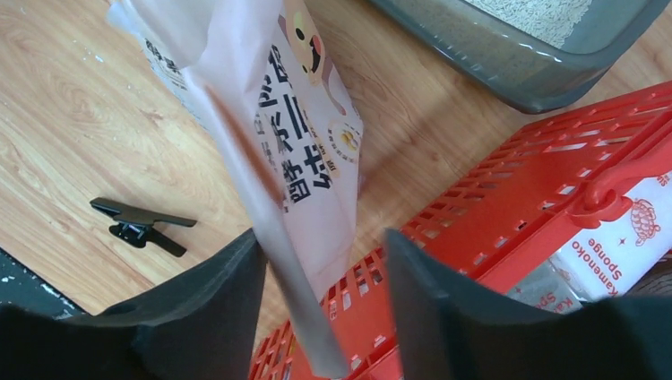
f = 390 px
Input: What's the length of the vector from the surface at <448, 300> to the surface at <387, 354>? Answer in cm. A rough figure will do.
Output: roughly 12 cm
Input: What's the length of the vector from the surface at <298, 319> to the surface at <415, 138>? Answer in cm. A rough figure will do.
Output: roughly 31 cm
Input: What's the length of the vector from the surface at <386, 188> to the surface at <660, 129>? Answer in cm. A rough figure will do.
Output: roughly 25 cm
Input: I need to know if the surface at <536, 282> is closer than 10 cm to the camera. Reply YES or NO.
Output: NO
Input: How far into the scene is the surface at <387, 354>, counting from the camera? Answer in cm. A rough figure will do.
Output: roughly 19 cm
